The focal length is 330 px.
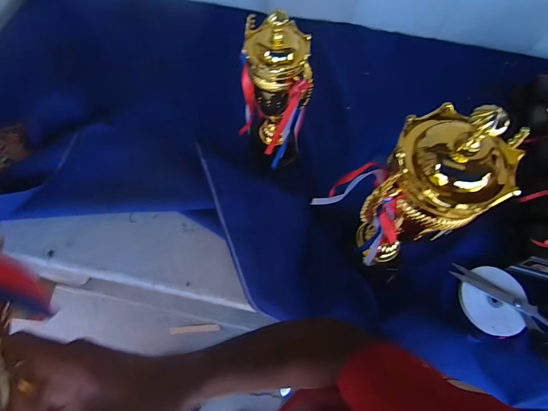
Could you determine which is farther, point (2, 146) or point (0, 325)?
point (2, 146)

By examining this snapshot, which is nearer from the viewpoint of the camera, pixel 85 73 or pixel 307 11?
pixel 85 73

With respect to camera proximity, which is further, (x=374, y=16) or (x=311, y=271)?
(x=374, y=16)

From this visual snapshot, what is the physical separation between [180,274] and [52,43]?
52.4 cm

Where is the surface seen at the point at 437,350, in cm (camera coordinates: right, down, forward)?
(24.6, 21.9, 49.8)

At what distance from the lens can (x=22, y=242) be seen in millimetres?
548

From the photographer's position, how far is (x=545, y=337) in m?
0.50

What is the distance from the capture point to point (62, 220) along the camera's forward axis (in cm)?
57.5

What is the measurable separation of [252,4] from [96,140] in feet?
1.62

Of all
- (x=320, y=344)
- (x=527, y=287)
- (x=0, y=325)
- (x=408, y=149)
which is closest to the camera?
(x=0, y=325)

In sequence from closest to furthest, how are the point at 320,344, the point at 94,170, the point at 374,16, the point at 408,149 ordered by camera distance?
the point at 408,149
the point at 320,344
the point at 94,170
the point at 374,16

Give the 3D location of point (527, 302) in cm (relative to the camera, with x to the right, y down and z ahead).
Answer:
(39.4, 15.1, 51.5)

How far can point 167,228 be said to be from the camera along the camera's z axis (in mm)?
590

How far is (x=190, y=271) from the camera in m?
0.56

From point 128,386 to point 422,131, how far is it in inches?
12.63

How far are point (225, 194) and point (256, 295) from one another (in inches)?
7.05

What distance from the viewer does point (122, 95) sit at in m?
0.64

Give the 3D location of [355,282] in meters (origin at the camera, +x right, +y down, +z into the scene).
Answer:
(0.124, 0.117, 0.502)

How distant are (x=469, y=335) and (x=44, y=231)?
0.69 meters

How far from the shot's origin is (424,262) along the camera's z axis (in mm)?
526

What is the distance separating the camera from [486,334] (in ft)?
1.66

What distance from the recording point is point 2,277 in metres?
0.16

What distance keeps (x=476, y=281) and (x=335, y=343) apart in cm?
27.9
